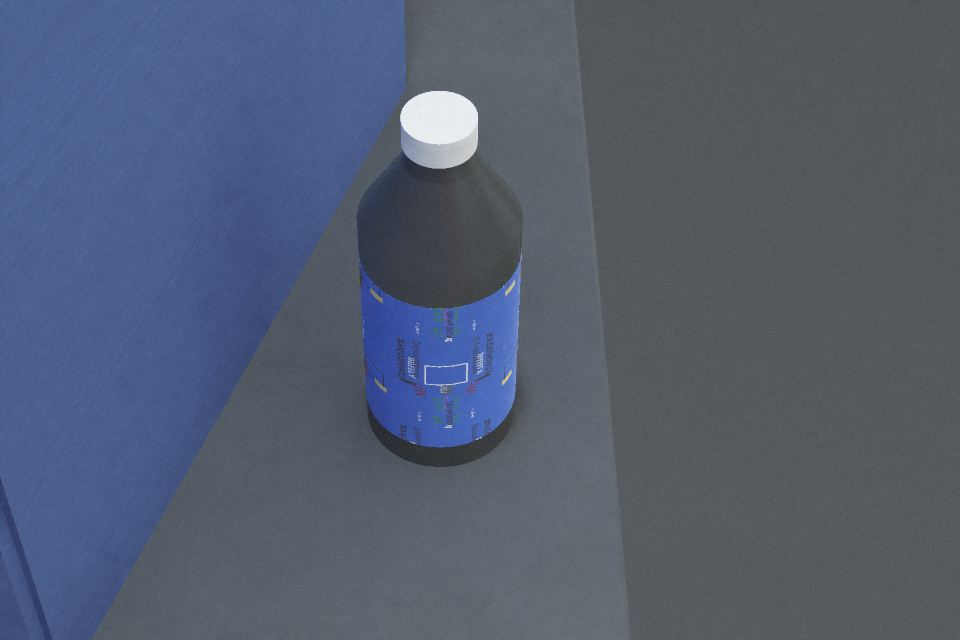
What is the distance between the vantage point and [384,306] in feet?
2.45

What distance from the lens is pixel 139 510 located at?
0.77 m

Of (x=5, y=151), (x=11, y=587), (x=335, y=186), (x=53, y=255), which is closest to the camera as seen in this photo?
(x=5, y=151)

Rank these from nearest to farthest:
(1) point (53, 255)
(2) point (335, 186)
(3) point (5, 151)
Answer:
(3) point (5, 151)
(1) point (53, 255)
(2) point (335, 186)

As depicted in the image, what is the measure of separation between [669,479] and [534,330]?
0.96m

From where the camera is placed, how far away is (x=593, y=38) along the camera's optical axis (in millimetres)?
2232

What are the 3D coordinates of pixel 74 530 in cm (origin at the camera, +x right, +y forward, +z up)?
(-15.8, 71.1, -8.2)

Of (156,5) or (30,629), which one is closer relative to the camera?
(156,5)

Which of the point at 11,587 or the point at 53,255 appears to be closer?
the point at 53,255

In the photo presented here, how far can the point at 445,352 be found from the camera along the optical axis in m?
0.76

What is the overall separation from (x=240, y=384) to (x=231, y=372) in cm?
1.3

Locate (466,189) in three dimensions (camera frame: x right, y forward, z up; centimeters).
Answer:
(-0.5, 71.3, 5.1)

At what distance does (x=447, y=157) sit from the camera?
0.70m

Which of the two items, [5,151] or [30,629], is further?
[30,629]

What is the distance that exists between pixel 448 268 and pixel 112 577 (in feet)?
0.64

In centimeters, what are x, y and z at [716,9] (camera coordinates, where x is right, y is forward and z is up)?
(29.5, 227.1, 38.8)

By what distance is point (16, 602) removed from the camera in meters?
0.69

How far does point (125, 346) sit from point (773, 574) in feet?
3.70

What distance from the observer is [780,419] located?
185.3cm

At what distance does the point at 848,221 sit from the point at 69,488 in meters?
1.47

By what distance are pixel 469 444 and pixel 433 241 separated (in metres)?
0.13

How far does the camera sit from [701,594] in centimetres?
171.7

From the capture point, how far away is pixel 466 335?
751 mm
